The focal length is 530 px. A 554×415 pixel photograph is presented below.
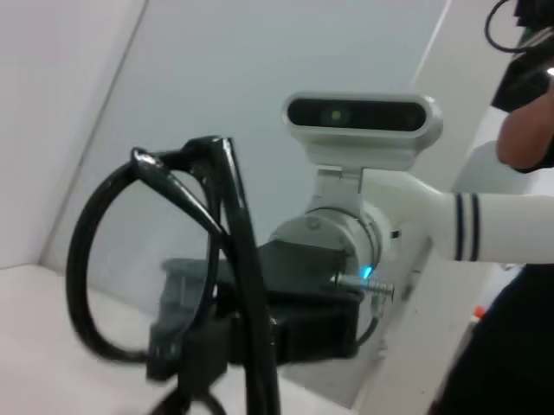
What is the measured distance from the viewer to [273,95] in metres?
0.72

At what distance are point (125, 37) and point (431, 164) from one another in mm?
1198

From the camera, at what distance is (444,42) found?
1.62 metres

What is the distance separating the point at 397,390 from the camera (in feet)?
5.76

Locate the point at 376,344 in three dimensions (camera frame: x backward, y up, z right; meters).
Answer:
(-1.804, -0.461, 0.360)

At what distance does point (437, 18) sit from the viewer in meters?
0.69

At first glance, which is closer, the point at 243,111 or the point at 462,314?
the point at 243,111

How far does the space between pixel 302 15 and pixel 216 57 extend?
129 millimetres

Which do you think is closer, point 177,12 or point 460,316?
point 177,12

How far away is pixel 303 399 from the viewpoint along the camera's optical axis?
69.6 centimetres

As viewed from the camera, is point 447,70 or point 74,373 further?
point 447,70

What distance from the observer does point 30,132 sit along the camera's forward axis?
610 mm

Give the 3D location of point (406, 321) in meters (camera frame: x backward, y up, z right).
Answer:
(-1.753, -0.370, 0.447)

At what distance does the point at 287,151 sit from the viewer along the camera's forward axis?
2.358 feet

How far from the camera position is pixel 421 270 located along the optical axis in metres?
1.77

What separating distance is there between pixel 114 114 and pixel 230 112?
167mm

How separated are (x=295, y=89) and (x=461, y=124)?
1176 millimetres

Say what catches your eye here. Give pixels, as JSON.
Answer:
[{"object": "glasses", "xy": [231, 258]}, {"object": "person", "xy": [529, 139]}]
